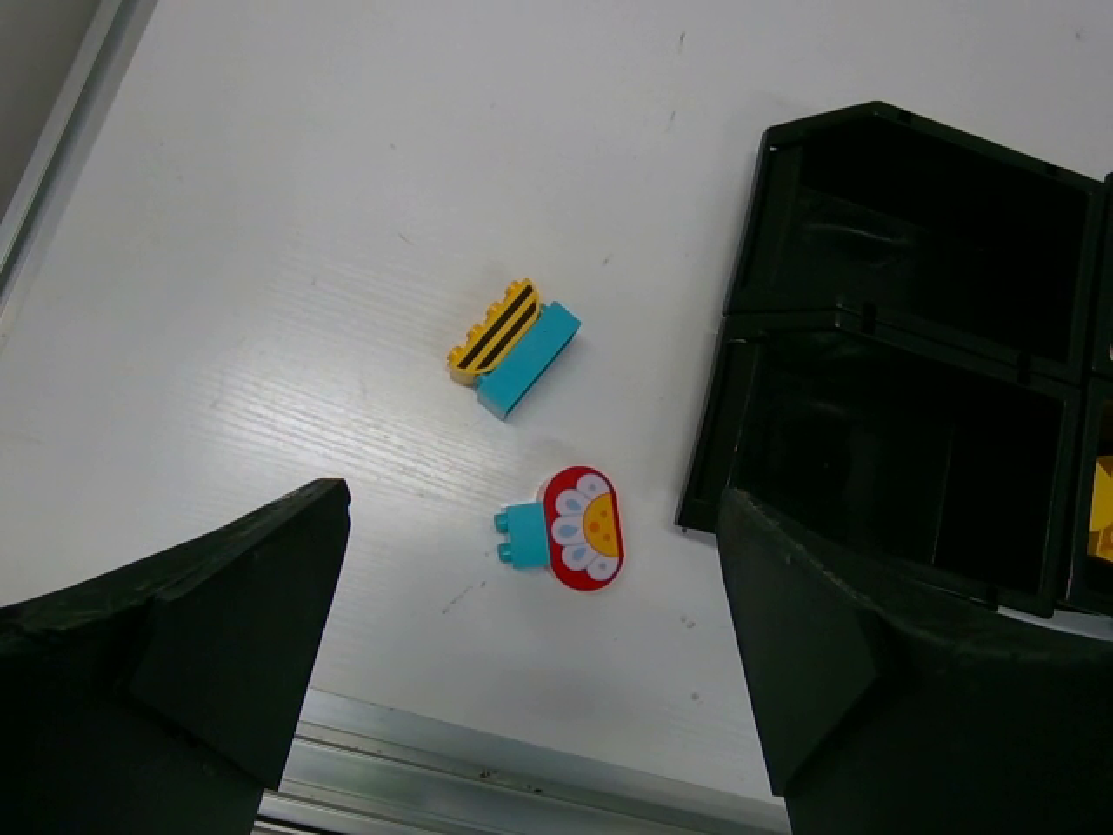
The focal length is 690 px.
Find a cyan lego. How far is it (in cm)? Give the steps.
Position in the image: (505, 387)
Edge pixels: (484, 406), (566, 309)
Span in the image = √((566 − 484)² + (406 − 309)²) = 127 px
Actual span ≈ 6.7 cm
Depth = focal length × actual span / span in the image = 690 × 6.7 / 127 = 36.4 cm
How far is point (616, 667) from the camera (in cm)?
37.2
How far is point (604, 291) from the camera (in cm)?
40.1
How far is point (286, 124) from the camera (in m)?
0.39
